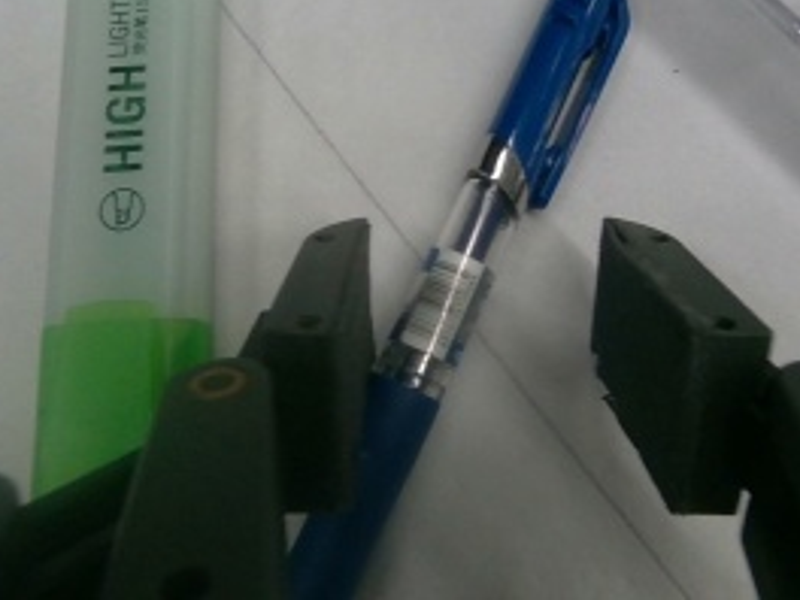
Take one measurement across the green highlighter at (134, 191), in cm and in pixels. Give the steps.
Actual size ~ 2.4 cm
Edges: (55, 186), (212, 196)
Apparent size = sqrt((212 - 55)**2 + (196 - 186)**2) = 157 px
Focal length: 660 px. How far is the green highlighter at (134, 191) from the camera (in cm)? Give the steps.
Distance = focal length * actual size / apparent size = 660 * 2.4 / 157 = 10.1 cm
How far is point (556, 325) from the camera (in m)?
0.111
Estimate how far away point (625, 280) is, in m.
0.083
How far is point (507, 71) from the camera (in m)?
0.124
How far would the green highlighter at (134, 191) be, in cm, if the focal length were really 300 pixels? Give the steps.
Distance = focal length * actual size / apparent size = 300 * 2.4 / 157 = 4.6 cm
